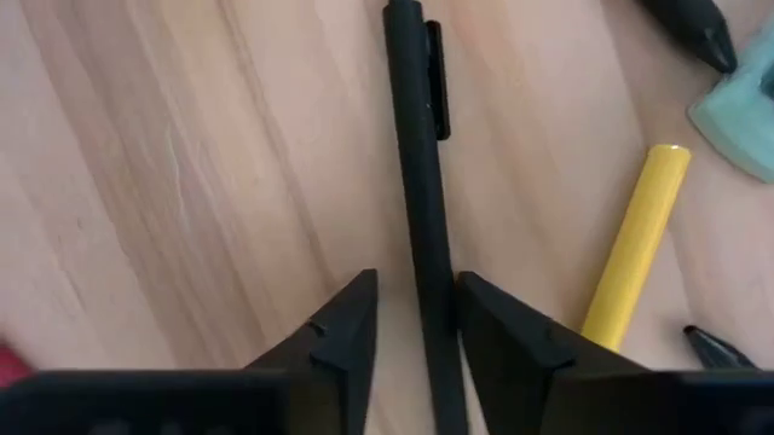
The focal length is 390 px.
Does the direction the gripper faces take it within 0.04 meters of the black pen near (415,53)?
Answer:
no
